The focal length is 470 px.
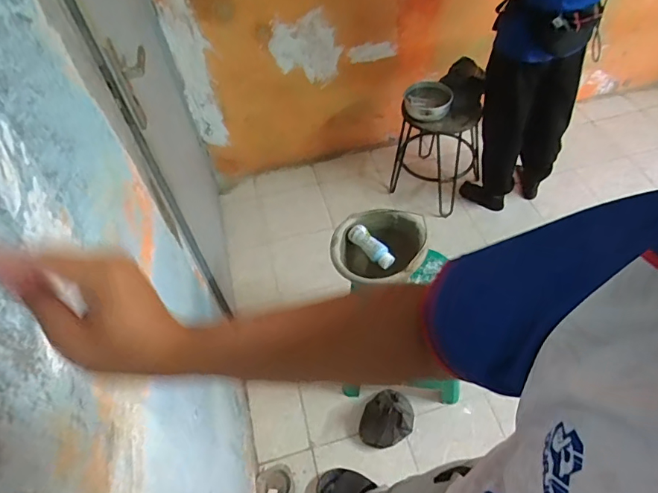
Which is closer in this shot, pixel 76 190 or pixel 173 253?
pixel 76 190

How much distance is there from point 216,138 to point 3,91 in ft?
5.497

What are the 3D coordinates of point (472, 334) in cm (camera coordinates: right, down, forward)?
(11.4, 7.0, 36.7)

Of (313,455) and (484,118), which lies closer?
(313,455)

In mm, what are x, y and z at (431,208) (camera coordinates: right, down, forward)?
(483, -176, 2179)

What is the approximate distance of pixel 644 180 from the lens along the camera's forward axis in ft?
6.625

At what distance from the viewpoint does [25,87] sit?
678 mm

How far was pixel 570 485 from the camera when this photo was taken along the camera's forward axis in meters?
0.229

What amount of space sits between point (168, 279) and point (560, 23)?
1.316 metres

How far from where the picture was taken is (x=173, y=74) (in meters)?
2.008

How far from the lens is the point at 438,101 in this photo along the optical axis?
177.2cm

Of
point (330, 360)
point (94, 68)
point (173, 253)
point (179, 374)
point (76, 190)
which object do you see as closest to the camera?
point (179, 374)

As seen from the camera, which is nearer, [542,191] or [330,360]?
[330,360]

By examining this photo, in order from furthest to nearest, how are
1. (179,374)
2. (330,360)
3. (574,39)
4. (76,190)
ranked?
1. (574,39)
2. (76,190)
3. (330,360)
4. (179,374)

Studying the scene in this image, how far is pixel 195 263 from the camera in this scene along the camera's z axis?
4.769 feet

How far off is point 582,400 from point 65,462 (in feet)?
1.828

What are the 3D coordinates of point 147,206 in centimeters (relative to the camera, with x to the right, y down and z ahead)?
(-41.7, -9.2, 114.0)

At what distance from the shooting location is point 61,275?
335 mm

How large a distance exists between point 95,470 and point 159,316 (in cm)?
36.2

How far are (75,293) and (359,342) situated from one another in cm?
21.5

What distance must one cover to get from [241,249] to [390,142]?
3.309ft

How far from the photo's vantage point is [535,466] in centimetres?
26.9

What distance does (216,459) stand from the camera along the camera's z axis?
1134 mm
